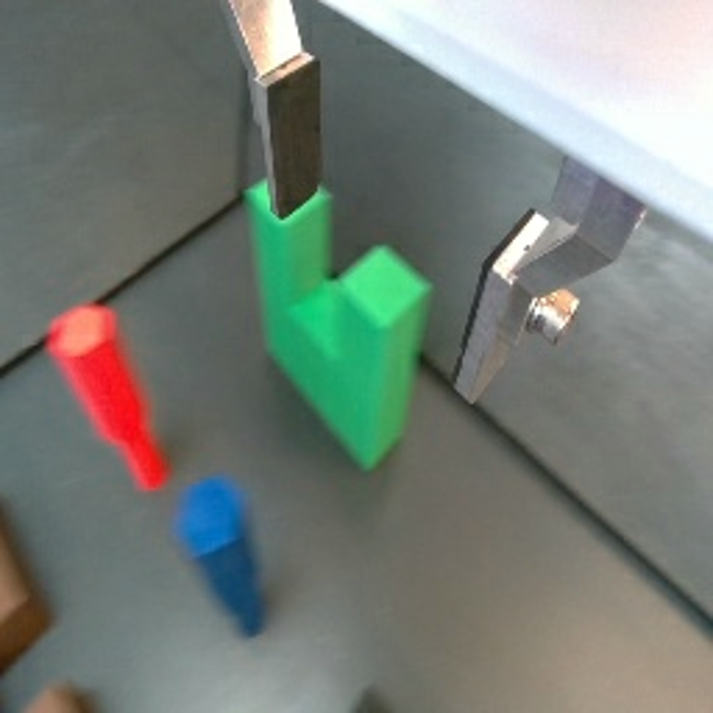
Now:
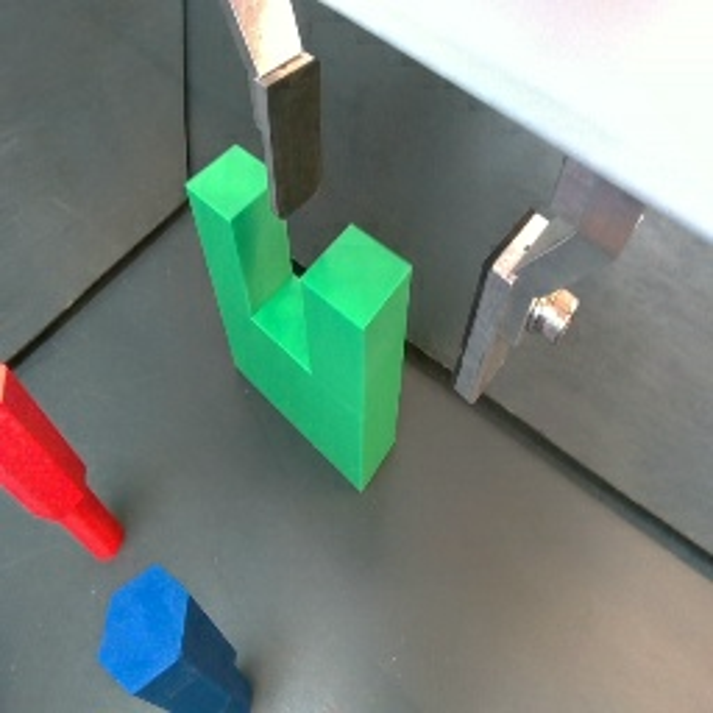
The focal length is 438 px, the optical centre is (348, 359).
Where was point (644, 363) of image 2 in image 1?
[619, 400]
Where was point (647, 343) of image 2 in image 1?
[623, 383]
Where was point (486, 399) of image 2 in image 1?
[482, 412]
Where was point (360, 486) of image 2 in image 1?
[369, 464]
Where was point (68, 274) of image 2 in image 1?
[132, 247]
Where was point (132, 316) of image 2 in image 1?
[183, 292]
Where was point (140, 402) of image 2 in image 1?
[186, 366]
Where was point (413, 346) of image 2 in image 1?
[425, 360]
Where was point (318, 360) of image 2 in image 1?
[345, 351]
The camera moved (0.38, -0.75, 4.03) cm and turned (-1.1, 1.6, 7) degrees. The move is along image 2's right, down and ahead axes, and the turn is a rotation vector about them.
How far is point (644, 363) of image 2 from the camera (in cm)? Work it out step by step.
Match in image 1: (619, 400)
Lens distortion: small, but non-square pixels can throw off triangulation
Estimated depth ≈ 21.2 cm
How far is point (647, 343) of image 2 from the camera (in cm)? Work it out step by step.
Match in image 1: (623, 383)
Lens distortion: small
Without the rotation = (623, 383) rotated by (1.1, -1.6, -7) degrees = (607, 342)
Disparity in x = 607 - 647 = -40 px
Pixels from centre = 607 - 348 = 259 px
Depth = (focal length · move right - pixels from centre · move ahead) / disparity = (438 · 0.38 - 259 · 4.03) / (-40) = (166.44 - 1043.77) / (-40) = -877.33 / (-40) = 21.9 cm
